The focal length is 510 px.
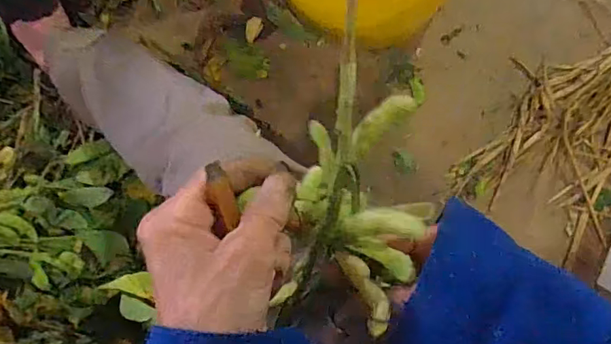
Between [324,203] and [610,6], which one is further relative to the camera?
[610,6]

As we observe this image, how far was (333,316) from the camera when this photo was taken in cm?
34.5

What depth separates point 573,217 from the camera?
61.1cm

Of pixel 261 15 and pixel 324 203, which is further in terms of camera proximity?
pixel 261 15

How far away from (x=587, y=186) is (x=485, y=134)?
0.142 metres

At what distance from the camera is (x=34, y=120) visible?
0.596 meters

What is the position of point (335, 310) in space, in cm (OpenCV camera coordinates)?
(2.1, 9.4, 34.5)

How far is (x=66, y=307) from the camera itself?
570 millimetres

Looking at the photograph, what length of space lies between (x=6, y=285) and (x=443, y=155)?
1.674 ft

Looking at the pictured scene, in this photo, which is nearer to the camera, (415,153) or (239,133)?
(239,133)

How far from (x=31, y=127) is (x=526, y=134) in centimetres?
57.3

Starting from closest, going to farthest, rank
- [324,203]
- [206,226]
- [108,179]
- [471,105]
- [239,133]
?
[206,226]
[324,203]
[239,133]
[108,179]
[471,105]

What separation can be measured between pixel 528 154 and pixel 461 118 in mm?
96

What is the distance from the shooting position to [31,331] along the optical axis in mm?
554

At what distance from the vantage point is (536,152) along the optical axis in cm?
62.1

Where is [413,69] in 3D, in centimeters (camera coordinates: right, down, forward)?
(13.8, -12.9, 64.6)

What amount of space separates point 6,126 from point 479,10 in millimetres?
591

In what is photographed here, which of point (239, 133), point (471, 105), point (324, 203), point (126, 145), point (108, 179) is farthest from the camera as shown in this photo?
point (471, 105)

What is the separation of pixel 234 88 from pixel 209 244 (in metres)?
0.444

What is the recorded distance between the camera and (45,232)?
562mm

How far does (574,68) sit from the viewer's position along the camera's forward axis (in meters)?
0.622

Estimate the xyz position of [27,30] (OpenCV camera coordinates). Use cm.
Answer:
(-29.9, -15.3, 59.6)

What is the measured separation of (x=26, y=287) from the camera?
552 mm
